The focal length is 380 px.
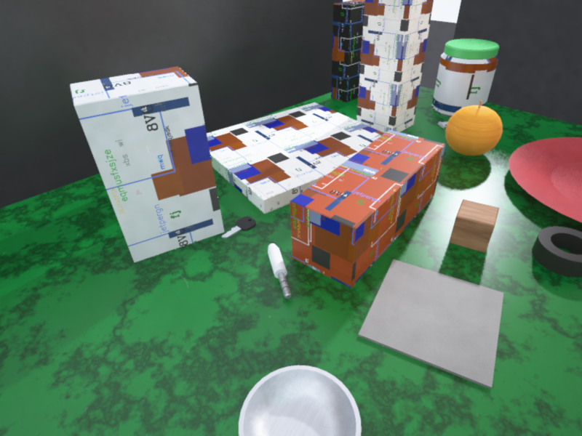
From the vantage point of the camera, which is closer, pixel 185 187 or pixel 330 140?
pixel 185 187

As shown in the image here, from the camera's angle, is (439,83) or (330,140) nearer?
(330,140)

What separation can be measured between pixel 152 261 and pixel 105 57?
0.396 meters

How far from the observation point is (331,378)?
261 mm

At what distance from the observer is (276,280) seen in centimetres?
36.4

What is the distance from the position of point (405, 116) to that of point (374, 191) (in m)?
0.315

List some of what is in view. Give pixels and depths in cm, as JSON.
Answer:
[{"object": "box", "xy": [152, 157], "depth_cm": 34.3}, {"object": "plug", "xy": [278, 268], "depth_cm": 36.0}]

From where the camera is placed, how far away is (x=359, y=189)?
35.6cm

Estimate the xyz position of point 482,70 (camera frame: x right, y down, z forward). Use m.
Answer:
(0.305, -0.234, 0.605)

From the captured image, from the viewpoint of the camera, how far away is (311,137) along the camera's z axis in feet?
1.867

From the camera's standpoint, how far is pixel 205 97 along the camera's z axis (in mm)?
748

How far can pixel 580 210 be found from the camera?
41.8 cm

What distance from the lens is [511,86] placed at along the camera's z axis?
3.213 ft

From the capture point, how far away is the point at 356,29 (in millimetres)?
674

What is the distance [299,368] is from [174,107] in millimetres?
237

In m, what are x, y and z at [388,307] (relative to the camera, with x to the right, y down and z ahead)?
(0.085, 0.077, 0.330)

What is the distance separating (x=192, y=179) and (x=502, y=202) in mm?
358

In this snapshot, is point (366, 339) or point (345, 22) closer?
point (366, 339)
